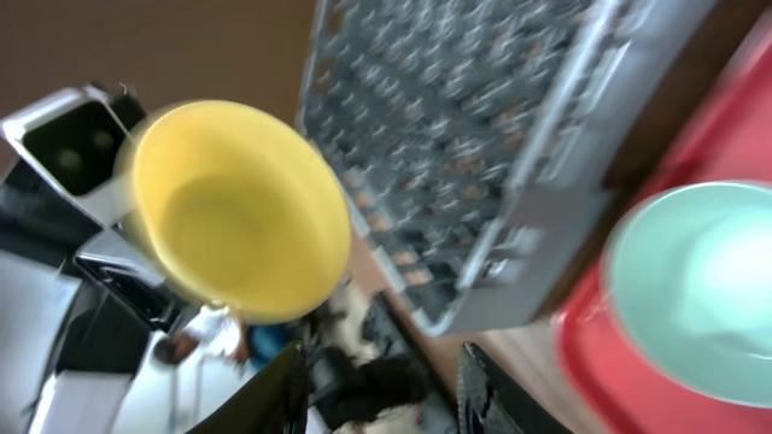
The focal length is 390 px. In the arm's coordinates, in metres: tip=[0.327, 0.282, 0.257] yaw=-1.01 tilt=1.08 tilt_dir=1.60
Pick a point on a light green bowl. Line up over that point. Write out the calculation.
Light green bowl: pixel (688, 264)
Going straight down, the gripper lands at: (760, 284)
Offset right in the picture ≈ -0.035 m
Offset up in the picture ≈ 0.009 m
Picture right, in the arm's axes = (cos(yaw), sin(yaw)) = (cos(-1.01), sin(-1.01)) = (0.532, -0.847)
Picture up, in the arm's axes = (-sin(yaw), cos(yaw)) = (0.847, 0.532)
Move = offset right · picture right + offset up · picture up = -0.035 · (0.532, -0.847) + 0.009 · (0.847, 0.532) = (-0.011, 0.034) m
Target = tip + move = (0.327, 0.282) + (-0.011, 0.034) = (0.316, 0.316) m
Length of the move = √((-0.011)² + 0.034²) = 0.036 m
Lined up already (within 0.02 m)? 0.036 ≥ 0.02, so no
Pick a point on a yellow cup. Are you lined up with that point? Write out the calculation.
Yellow cup: pixel (243, 212)
Going straight down, the gripper lands at: (760, 284)
Offset right in the picture ≈ -0.096 m
Offset up in the picture ≈ 0.039 m
Picture right, in the arm's axes = (cos(yaw), sin(yaw)) = (cos(-1.01), sin(-1.01)) = (0.532, -0.847)
Picture up, in the arm's axes = (-sin(yaw), cos(yaw)) = (0.847, 0.532)
Move = offset right · picture right + offset up · picture up = -0.096 · (0.532, -0.847) + 0.039 · (0.847, 0.532) = (-0.018, 0.102) m
Target = tip + move = (0.327, 0.282) + (-0.018, 0.102) = (0.309, 0.384) m
Length of the move = √((-0.018)² + 0.102²) = 0.104 m
Lined up (within 0.02 m)? 0.104 ≥ 0.02, so no
